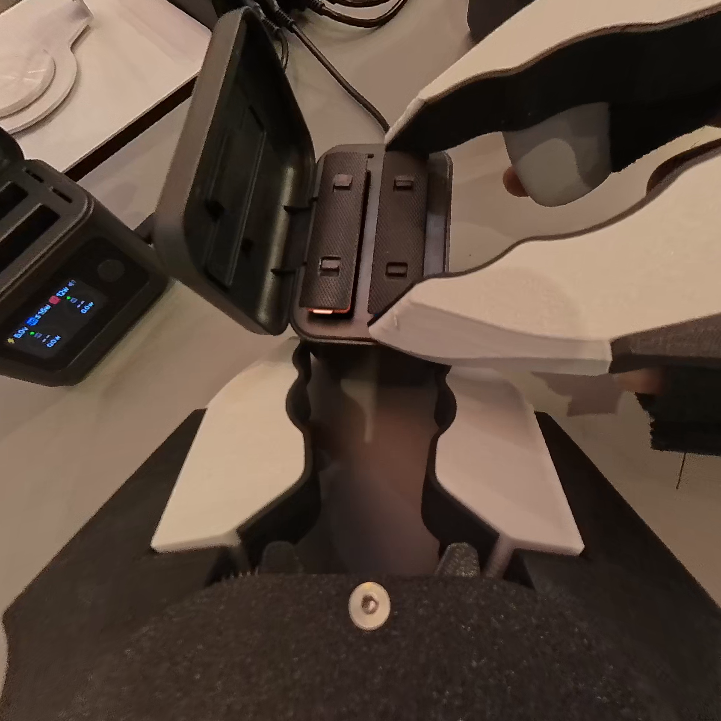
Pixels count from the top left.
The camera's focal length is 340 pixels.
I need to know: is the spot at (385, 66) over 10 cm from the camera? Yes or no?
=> yes
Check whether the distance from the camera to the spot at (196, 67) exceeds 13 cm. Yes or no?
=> yes
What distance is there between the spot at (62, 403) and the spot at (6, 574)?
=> 7 cm
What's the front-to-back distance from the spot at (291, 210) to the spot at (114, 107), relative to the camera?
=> 10 cm
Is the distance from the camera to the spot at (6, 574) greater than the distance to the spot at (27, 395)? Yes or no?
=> no
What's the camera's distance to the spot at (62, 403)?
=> 16 cm
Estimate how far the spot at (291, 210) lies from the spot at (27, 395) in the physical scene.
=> 15 cm
